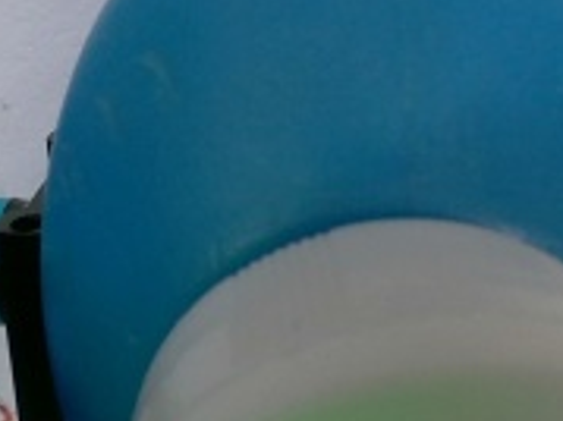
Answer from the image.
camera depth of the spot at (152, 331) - 8.6 centimetres.
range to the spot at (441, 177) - 8.3 centimetres.
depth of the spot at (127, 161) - 8.8 centimetres.
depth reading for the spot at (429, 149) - 8.3 centimetres.
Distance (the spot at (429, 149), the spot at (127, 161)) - 3.8 centimetres.
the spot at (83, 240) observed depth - 9.0 centimetres.
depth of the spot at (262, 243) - 8.2 centimetres.
